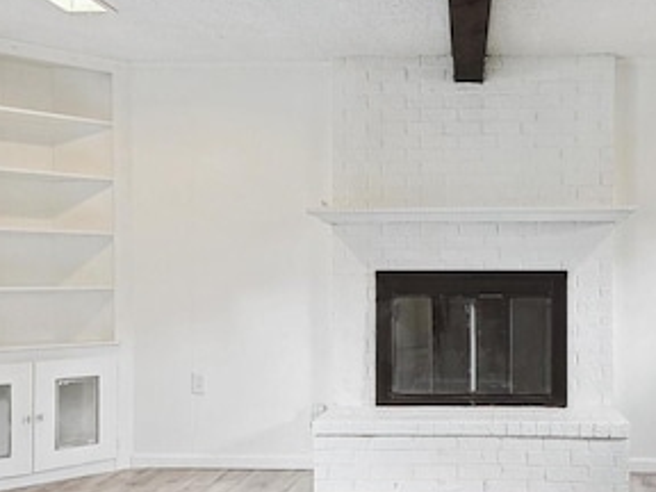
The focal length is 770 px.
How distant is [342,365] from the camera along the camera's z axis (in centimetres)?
459

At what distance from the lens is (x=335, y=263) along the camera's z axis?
182 inches

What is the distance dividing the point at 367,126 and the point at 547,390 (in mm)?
1895

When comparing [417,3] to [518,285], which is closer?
[417,3]

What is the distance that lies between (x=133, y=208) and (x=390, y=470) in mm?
2243

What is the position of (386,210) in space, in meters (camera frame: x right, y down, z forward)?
(0.34, -0.19, 4.28)

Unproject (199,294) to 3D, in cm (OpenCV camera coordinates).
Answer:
(-75, 30, 486)

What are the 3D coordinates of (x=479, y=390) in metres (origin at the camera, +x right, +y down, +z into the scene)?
(0.90, 0.86, 4.45)

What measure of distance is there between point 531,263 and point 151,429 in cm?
252

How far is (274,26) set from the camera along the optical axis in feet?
13.4

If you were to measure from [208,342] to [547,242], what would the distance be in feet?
7.01

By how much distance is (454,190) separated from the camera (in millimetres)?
4497

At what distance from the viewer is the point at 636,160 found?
14.2 feet

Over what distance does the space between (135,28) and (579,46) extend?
238 centimetres

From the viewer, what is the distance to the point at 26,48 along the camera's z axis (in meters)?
4.73

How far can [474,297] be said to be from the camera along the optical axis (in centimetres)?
448

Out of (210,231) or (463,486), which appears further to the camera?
(210,231)

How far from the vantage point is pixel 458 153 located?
177 inches

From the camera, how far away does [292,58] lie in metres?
4.68

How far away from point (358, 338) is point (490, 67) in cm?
178

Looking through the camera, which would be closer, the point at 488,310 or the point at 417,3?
the point at 417,3
